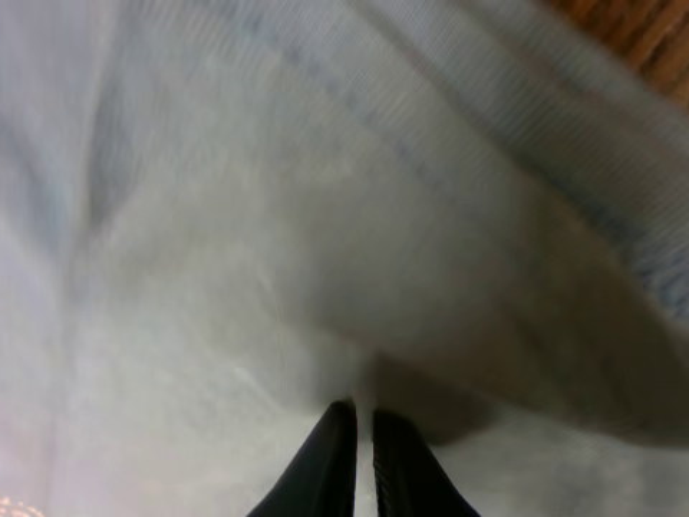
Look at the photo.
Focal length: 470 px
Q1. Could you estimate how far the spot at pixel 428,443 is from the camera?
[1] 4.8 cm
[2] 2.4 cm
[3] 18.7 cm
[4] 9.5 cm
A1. [4] 9.5 cm

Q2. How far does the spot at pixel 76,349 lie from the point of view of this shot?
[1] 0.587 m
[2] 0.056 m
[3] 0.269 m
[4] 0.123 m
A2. [4] 0.123 m

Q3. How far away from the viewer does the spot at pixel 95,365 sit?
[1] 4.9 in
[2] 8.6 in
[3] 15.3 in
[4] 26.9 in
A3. [1] 4.9 in

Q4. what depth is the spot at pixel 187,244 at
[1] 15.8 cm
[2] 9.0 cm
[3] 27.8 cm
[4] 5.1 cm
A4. [2] 9.0 cm

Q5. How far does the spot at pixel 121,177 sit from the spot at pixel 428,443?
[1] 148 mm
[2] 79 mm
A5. [2] 79 mm

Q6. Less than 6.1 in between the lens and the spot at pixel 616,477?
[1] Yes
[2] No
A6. [1] Yes

